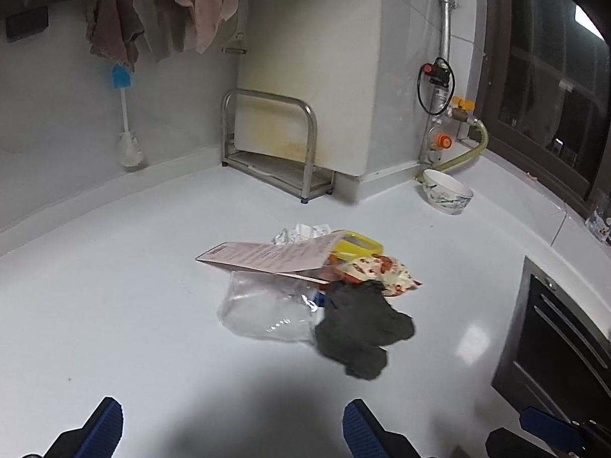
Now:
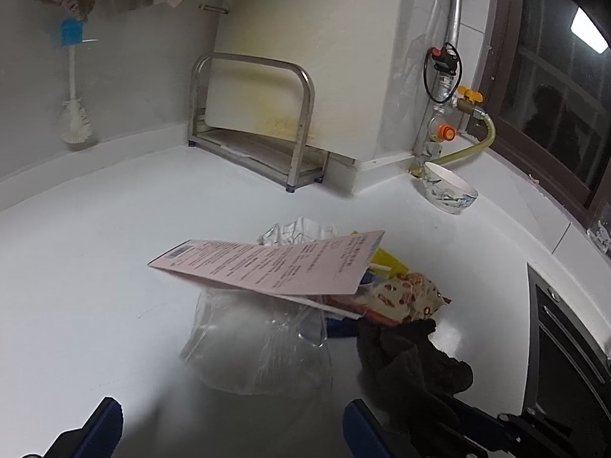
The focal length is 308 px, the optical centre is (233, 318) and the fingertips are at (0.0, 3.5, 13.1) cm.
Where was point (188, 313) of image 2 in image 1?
[222, 288]
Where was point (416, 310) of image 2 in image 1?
[386, 282]
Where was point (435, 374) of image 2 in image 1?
[379, 324]
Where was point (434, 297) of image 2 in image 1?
[405, 278]
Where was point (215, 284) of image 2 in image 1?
[239, 268]
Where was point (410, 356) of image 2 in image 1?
[352, 309]
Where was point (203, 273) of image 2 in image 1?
[232, 262]
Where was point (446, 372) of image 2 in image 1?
[391, 323]
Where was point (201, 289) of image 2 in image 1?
[231, 273]
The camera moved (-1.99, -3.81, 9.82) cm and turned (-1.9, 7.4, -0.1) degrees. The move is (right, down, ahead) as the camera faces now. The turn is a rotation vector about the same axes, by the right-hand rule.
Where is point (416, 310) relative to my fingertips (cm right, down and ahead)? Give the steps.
In image 1: (386, 282)
Lens distortion: noticeable, but triangulation still works here
Corrected for the turn = (386, 282) rotated by (1.9, -7.4, 0.1) degrees = (340, 274)
Disparity in x = 340 - 416 = -76 px
Pixels from centre = 340 - 233 = 107 px
Depth = (focal length × move right - pixels from centre × move ahead) / disparity = (308 × (-1.99) - 107 × 9.82) / (-76) = (-612.92 - 1050.74) / (-76) = -1663.66 / (-76) = 21.9 cm
Right of the camera ≈ 14.9 cm
Down from the camera ≈ -0.7 cm
Offset = (right, down, depth) - fingertips = (14.9, -0.7, 21.9) - (0.0, 3.5, 13.1) = (14.9, -4.2, 8.8) cm
Between the fingers? no
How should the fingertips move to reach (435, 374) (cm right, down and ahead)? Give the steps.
In image 1: (379, 324)
Lens distortion: too large to triangulate
Estimated depth ≈ 17.3 cm
Right of the camera ≈ 13.6 cm
Down from the camera ≈ 3.8 cm
Offset = (right, down, depth) - fingertips = (13.6, 3.8, 17.3) - (0.0, 3.5, 13.1) = (13.6, 0.3, 4.2) cm
Between the fingers? no
